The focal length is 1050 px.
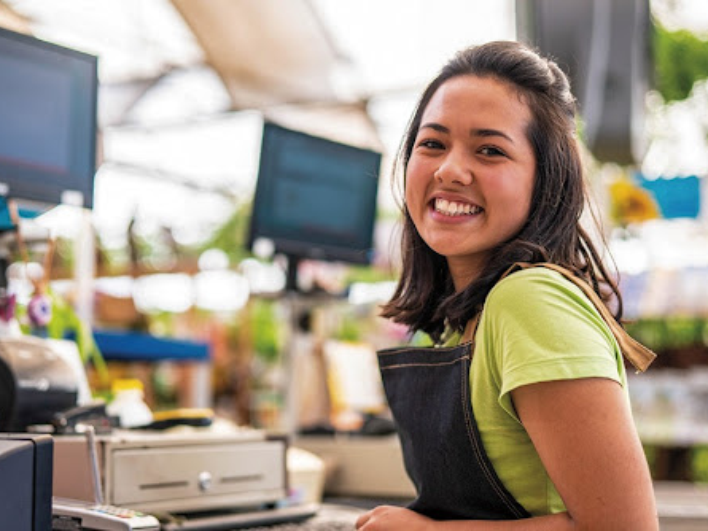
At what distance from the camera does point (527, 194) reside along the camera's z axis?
1.32 meters

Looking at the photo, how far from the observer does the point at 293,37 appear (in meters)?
5.21

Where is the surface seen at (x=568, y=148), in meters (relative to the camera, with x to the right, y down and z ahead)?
(0.28, -0.15, 1.36)

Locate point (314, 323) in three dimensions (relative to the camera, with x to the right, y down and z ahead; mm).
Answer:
(-118, 173, 3121)

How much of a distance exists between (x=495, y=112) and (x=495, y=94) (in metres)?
0.03

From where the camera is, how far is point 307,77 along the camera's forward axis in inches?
212

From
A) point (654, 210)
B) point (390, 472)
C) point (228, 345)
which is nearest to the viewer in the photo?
point (390, 472)

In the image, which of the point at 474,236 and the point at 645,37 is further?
the point at 645,37

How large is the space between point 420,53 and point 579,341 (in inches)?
310

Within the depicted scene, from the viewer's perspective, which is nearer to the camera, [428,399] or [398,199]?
[428,399]

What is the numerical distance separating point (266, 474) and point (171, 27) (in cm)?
760

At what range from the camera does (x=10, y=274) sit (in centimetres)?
191

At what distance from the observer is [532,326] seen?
44.0 inches

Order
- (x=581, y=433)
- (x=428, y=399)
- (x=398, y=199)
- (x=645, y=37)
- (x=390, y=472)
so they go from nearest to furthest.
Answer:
(x=581, y=433), (x=428, y=399), (x=398, y=199), (x=390, y=472), (x=645, y=37)

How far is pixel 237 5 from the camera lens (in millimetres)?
4989

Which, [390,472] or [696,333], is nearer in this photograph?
[390,472]

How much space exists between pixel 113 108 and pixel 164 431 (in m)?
8.04

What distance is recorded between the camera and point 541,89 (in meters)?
1.35

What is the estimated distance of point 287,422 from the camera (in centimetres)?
295

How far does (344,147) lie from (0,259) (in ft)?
4.32

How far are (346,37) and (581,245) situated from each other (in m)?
7.09

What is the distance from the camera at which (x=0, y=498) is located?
46.2 inches

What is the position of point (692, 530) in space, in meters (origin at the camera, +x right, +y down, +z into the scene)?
(0.87, 0.68, 2.71)
